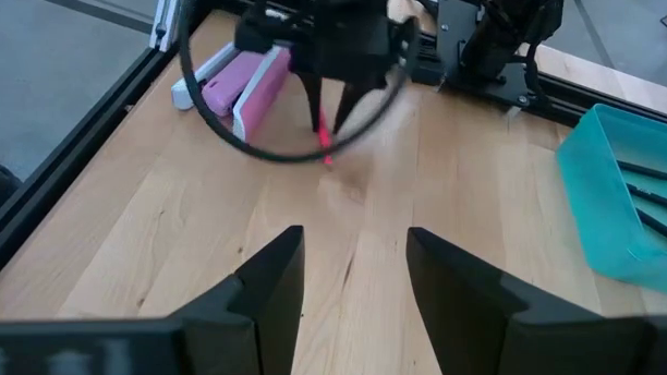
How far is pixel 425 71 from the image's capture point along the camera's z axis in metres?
0.307

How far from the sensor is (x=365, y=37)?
0.820 feet

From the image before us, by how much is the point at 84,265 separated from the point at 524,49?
1.880 feet

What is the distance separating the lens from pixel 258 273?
0.074 metres

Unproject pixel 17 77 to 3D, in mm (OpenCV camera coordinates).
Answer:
(-1107, -384, 1213)

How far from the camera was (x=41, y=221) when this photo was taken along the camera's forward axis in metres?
0.261

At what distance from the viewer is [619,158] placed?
0.446 metres

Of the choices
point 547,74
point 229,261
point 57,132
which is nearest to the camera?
point 229,261

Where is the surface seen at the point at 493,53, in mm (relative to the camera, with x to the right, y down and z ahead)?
(191, -160, 425)

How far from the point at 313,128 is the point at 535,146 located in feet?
0.909

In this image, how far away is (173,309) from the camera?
9.72 inches

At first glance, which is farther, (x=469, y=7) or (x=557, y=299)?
(x=469, y=7)

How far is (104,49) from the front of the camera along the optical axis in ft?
4.500

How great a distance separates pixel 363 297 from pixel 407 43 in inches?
7.69

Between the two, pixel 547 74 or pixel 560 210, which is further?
pixel 547 74

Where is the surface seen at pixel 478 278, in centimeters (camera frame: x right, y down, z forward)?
(3.0, 1.9, 7.3)

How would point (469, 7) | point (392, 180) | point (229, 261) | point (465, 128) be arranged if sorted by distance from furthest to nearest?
point (469, 7), point (465, 128), point (392, 180), point (229, 261)

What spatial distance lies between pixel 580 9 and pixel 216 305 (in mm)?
3669

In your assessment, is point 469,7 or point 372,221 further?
point 469,7

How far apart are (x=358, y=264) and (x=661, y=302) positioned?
304mm

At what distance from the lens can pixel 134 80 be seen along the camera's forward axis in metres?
0.351

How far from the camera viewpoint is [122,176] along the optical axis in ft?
0.960

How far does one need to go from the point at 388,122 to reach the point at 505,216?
156 millimetres
